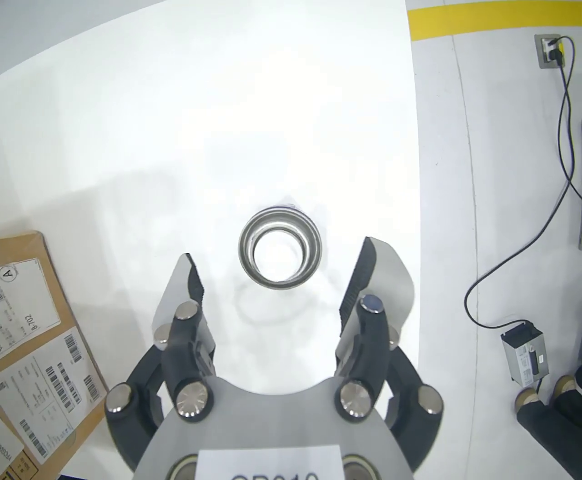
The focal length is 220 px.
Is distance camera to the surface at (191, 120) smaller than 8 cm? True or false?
False
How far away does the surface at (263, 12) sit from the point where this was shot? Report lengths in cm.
About 16.9 cm
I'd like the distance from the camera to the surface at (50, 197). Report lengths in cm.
About 21.2 cm
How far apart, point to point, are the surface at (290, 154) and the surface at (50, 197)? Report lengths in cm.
About 24.6 cm
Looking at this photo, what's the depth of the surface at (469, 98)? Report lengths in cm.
About 68.7 cm
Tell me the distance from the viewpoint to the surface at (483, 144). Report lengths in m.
About 0.710 m
